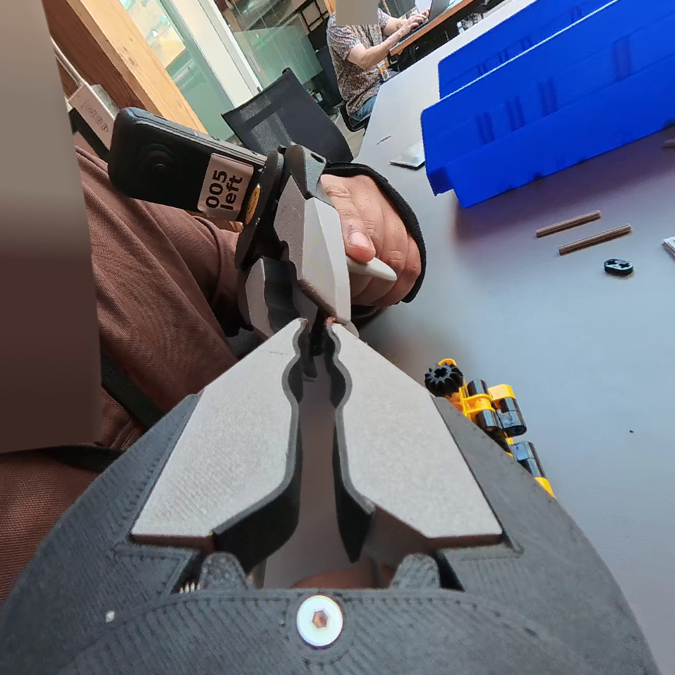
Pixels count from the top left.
Q1. Estimate how far from the lens the spot at pixel x=91, y=547 is.
Options: 2.2 centimeters | 3.6 centimeters | 5.8 centimeters
A1. 5.8 centimeters

Q2. What depth would a depth sensor at the camera report for the spot at pixel x=110, y=96?
Options: 56.8 centimeters | 87.0 centimeters
A2. 87.0 centimeters

Q3. Checking: how far is the spot at pixel x=644, y=24 from my camera right now?
Options: 27.9 centimeters | 47.9 centimeters | 82.2 centimeters
A3. 27.9 centimeters

Q4. What's the depth to the spot at pixel x=527, y=123?
Options: 33.2 centimeters | 55.3 centimeters | 20.0 centimeters | 12.0 centimeters
A4. 33.2 centimeters

Q5. Estimate how far from the lens the spot at pixel x=411, y=116 is.
Options: 57.0 centimeters | 86.8 centimeters
A5. 86.8 centimeters

Q6. Estimate the true distance between the spot at pixel x=644, y=24 and the spot at pixel x=422, y=87.
Options: 404.2 centimeters | 91.3 centimeters | 192.1 centimeters
A6. 91.3 centimeters

